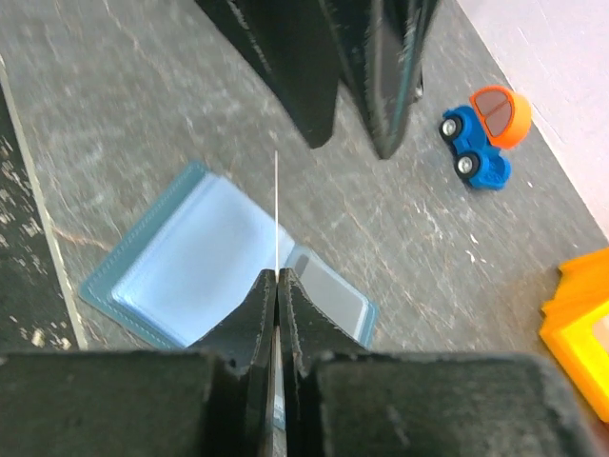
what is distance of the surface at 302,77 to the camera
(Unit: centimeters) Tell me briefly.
Relative to the camera, the surface at 302,77 sits at a depth of 15.5 centimeters.

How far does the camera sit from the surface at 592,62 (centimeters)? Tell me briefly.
The surface at 592,62 is at a depth of 60.7 centimeters.

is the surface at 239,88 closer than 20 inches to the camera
Yep.

